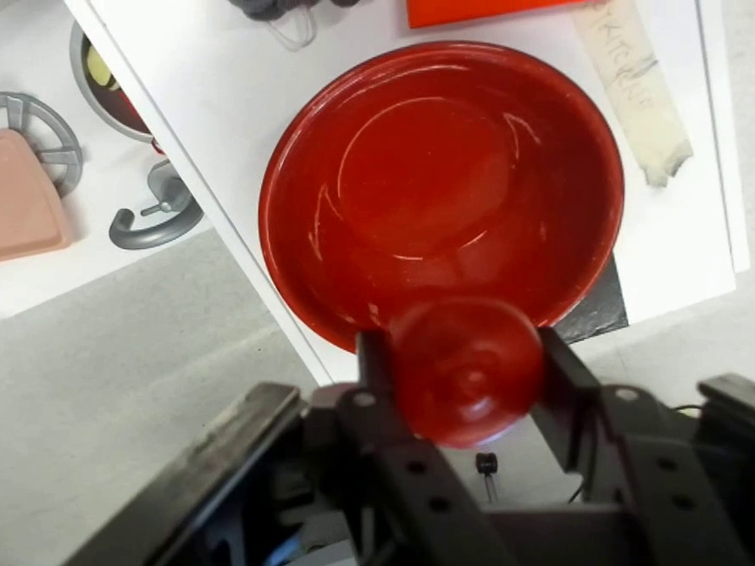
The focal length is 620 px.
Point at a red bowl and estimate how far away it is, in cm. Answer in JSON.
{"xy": [441, 196], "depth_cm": 31.9}
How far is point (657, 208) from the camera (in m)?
0.323
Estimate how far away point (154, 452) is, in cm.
164.5
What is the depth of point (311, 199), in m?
0.298
